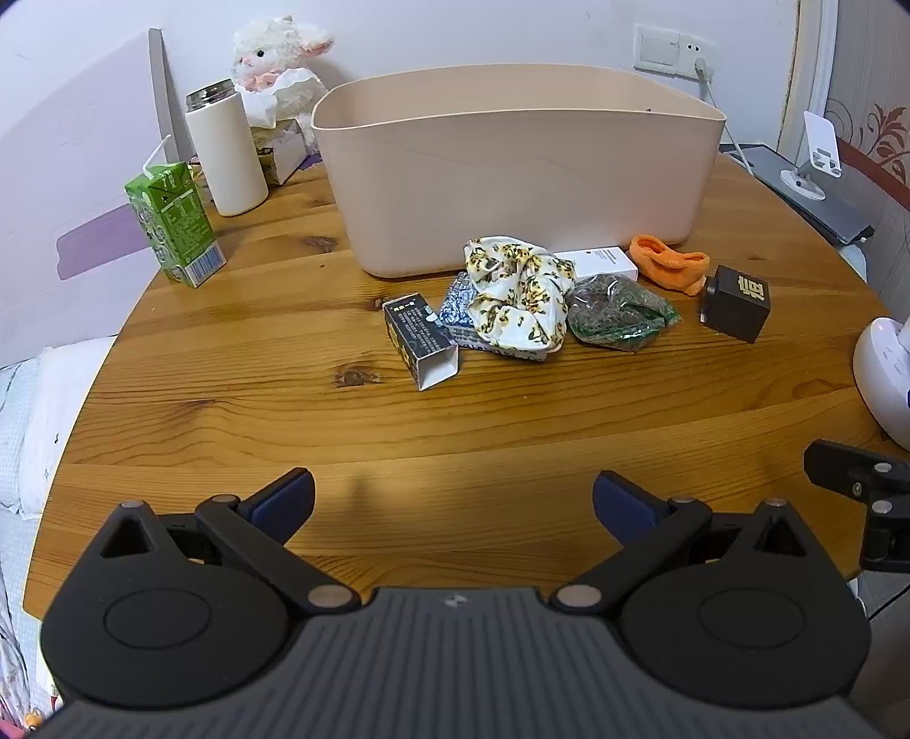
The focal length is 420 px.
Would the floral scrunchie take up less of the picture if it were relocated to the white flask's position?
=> yes
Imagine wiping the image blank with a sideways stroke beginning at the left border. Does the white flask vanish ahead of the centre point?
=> yes
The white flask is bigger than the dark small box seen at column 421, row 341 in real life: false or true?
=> true
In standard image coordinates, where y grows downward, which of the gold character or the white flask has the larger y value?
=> the gold character
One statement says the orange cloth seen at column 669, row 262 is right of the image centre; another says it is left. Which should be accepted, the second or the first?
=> the first
